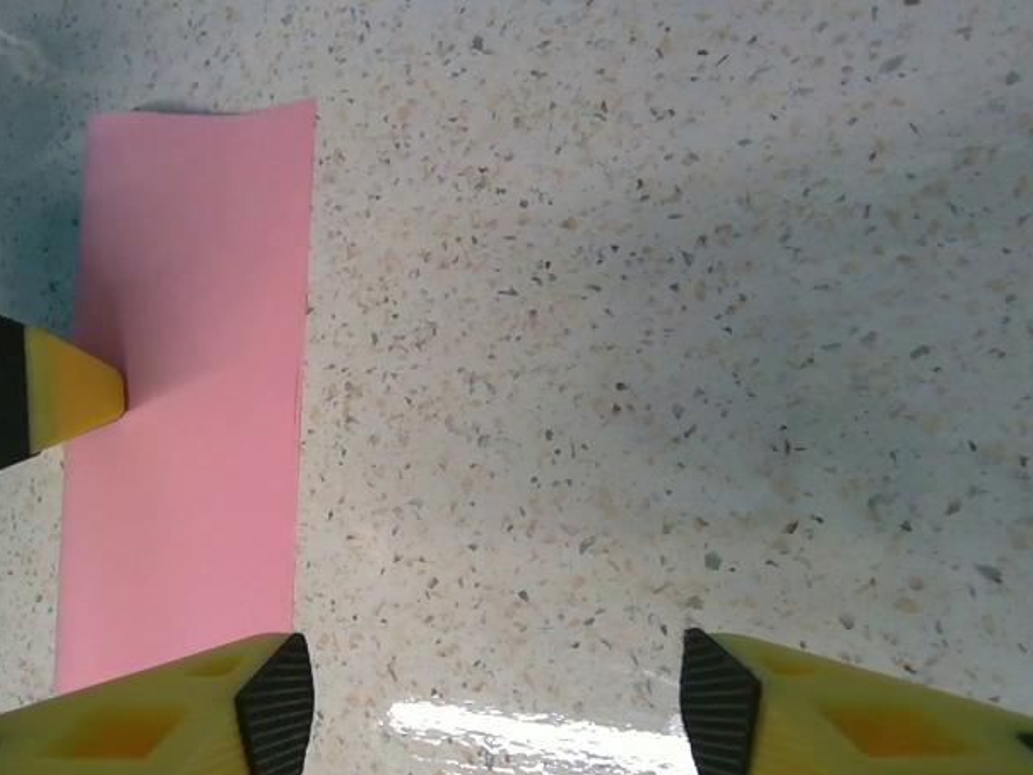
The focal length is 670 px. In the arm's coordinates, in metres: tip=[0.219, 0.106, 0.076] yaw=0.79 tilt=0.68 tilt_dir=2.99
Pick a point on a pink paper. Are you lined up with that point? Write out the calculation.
Pink paper: pixel (180, 491)
Where the gripper would land if lowered straight down: (627, 584)
Offset right in the image ≈ -0.146 m
Offset up in the image ≈ 0.020 m
Image right, in the arm's axes = (cos(yaw), sin(yaw)) = (cos(0.79), sin(0.79)) = (0.704, 0.710)
Image up, in the arm's axes = (-sin(yaw), cos(yaw)) = (-0.710, 0.704)
Move = offset right × image right + offset up × image up = -0.146 × (0.704, 0.710) + 0.020 × (-0.710, 0.704) = (-0.117, -0.090) m
New position = tip + move = (0.219, 0.106) + (-0.117, -0.090) = (0.102, 0.016) m
Distance to move = √((-0.117)² + (-0.090)²) = 0.148 m
Lined up (within 0.02 m)? 0.148 ≥ 0.02, so no
